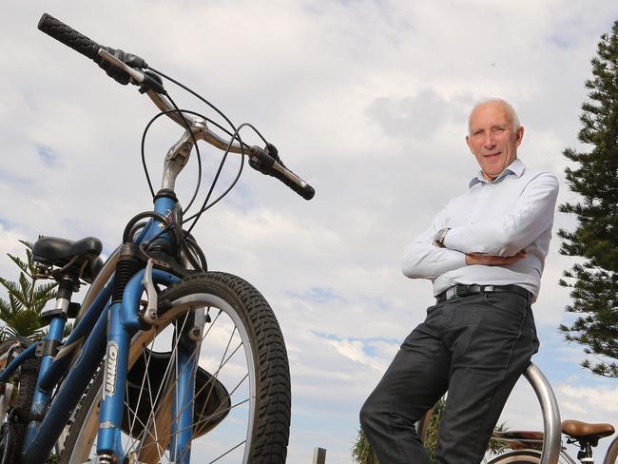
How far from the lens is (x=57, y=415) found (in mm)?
2982

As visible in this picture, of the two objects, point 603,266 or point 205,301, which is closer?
point 205,301

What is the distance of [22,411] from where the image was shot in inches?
135

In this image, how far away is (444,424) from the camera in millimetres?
2420

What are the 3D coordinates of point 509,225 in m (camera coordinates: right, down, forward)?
(0.63, -0.02, 2.43)

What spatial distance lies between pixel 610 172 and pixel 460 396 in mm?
16104

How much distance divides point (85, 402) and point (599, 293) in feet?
52.6

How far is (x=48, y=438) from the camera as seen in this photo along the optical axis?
10.0 feet

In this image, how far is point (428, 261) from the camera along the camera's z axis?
2631 millimetres

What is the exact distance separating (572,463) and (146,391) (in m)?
1.70

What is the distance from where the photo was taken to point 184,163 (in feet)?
9.69

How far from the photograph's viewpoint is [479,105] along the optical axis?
2.84 metres

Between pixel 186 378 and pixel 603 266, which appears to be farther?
pixel 603 266

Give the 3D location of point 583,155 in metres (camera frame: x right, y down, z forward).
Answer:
(6.15, -1.72, 17.39)

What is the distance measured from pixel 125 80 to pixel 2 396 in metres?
1.84

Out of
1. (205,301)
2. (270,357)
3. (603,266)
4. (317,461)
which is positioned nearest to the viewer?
(270,357)

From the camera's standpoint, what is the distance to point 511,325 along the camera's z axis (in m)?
2.41

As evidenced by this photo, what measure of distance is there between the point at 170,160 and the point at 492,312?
1.31 m

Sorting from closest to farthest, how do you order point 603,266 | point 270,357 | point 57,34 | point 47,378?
1. point 270,357
2. point 57,34
3. point 47,378
4. point 603,266

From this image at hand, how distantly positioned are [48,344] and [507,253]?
2.20 metres

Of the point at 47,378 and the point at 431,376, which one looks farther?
the point at 47,378

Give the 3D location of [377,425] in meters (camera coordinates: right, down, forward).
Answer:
(0.23, 0.64, 2.58)

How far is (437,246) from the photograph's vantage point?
2658mm
